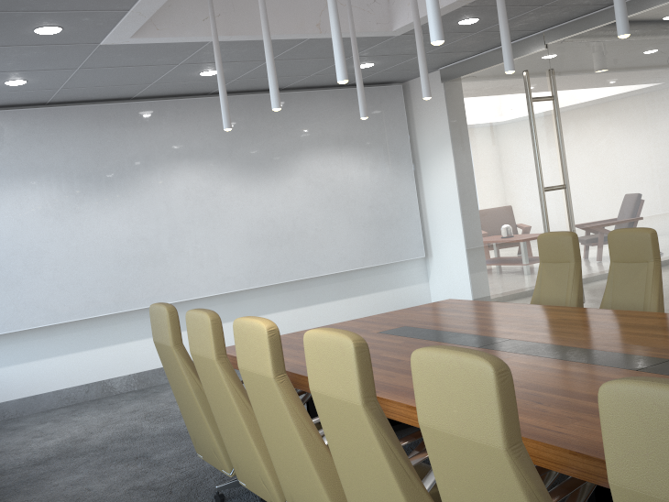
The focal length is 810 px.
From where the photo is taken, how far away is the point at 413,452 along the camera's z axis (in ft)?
13.2

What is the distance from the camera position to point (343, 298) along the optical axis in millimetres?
11208

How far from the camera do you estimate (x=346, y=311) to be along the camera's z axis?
11.2 m

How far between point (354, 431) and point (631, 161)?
20.1 ft

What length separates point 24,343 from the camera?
9252 millimetres

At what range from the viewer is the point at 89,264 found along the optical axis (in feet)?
30.8

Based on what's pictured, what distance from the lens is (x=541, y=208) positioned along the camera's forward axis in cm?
928

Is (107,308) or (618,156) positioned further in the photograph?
(107,308)

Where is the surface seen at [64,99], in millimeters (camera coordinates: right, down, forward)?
(-3083, -1732, 9170)

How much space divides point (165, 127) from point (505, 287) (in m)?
4.69

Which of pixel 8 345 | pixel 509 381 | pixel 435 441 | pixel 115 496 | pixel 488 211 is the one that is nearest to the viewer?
pixel 509 381

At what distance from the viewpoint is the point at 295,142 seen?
1066 cm

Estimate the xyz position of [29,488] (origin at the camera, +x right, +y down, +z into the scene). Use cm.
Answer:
(-240, 187, 645)

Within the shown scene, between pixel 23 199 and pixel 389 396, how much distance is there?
6.34m

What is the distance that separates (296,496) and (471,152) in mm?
7131

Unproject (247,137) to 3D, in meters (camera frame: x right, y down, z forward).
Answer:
(-1.11, -1.45, 10.35)

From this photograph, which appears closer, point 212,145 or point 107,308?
point 107,308

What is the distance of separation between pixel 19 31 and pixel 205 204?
4279mm

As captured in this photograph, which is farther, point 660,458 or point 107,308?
point 107,308

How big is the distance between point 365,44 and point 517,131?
2391mm

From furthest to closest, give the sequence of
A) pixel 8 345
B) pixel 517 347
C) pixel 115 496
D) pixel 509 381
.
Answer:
pixel 8 345, pixel 115 496, pixel 517 347, pixel 509 381

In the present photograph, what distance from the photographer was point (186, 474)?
247 inches

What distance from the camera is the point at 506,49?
5550 millimetres
